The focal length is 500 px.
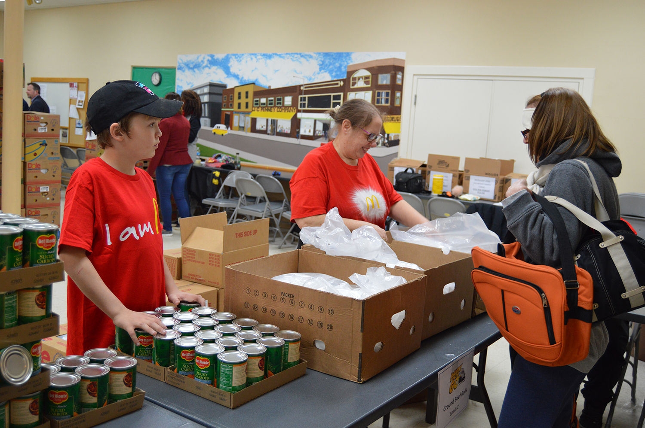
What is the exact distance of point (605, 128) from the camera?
5.23 metres

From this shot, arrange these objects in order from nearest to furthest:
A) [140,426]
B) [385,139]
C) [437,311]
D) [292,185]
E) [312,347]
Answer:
[140,426], [312,347], [437,311], [292,185], [385,139]

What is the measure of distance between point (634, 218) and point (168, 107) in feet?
11.4

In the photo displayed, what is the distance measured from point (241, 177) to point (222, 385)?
515 centimetres

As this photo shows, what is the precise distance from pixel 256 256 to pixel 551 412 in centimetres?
151

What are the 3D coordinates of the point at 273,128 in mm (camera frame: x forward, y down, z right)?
(7254, -1252, -720)

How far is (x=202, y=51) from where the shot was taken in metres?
7.78

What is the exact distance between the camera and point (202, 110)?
26.0 feet

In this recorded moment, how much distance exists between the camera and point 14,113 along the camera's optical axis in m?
2.97

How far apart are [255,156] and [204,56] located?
1.83m

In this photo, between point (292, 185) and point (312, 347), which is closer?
point (312, 347)

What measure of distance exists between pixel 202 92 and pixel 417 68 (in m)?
3.54

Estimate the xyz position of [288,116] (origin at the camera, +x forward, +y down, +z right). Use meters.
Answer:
(7.10, -1.39, -0.49)

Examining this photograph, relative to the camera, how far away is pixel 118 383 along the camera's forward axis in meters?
1.05

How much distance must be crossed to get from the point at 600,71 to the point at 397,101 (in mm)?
2216

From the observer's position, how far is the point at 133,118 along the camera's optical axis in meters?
1.41

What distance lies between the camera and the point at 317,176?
219 centimetres

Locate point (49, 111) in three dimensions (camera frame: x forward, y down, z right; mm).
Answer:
(8984, -1863, -4945)

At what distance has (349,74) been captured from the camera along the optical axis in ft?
21.3

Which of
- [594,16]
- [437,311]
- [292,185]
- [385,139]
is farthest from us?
[385,139]

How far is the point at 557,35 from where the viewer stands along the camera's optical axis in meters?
5.30

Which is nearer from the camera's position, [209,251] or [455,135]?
[209,251]

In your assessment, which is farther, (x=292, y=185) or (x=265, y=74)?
(x=265, y=74)
